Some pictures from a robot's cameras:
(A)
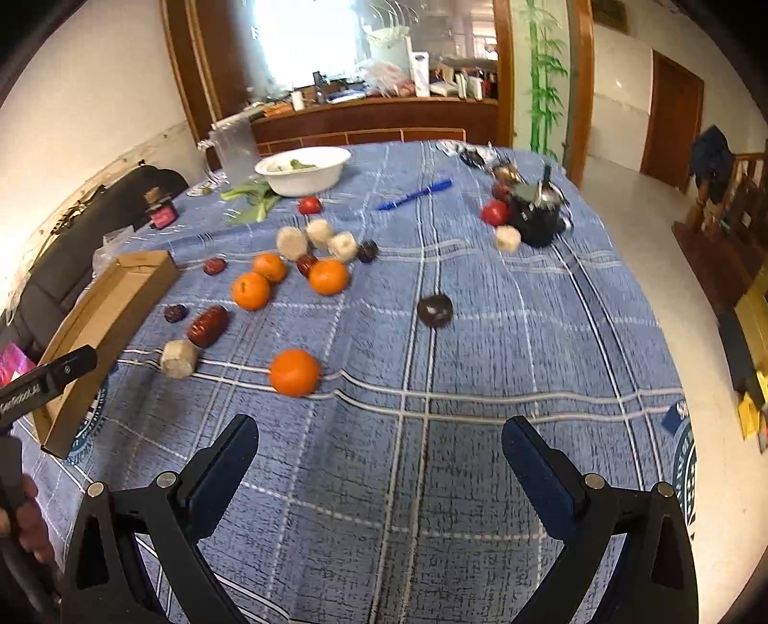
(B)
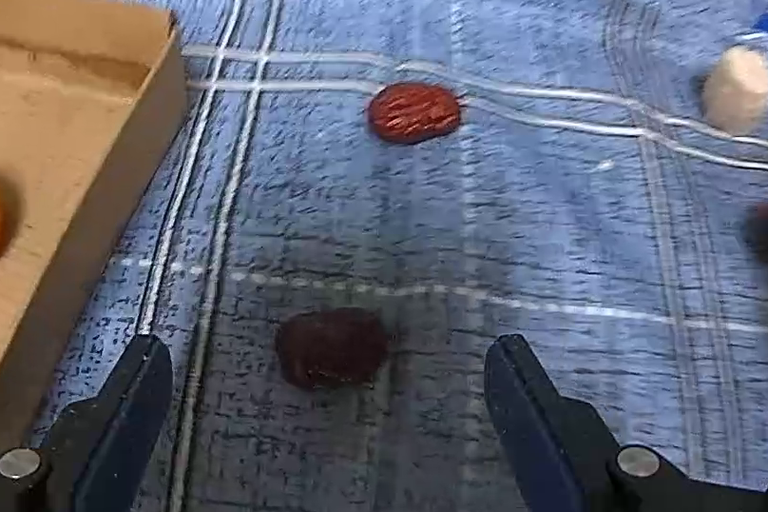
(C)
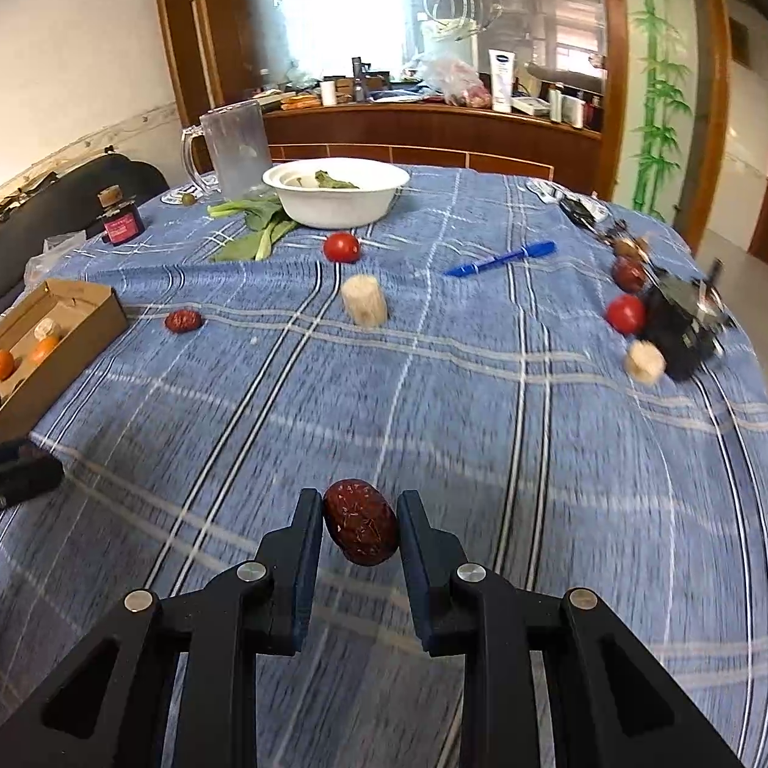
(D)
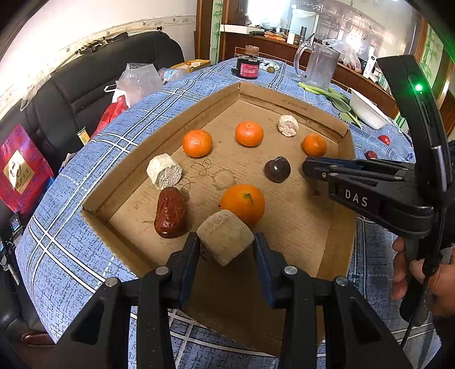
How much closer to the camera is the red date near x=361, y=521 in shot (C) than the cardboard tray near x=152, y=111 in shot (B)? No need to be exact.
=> 46 millimetres
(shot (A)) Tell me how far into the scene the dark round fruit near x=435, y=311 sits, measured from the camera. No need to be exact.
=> 214 millimetres
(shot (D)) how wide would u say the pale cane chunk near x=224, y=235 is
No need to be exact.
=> 29 millimetres
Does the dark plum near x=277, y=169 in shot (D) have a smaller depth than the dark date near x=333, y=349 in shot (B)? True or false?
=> false
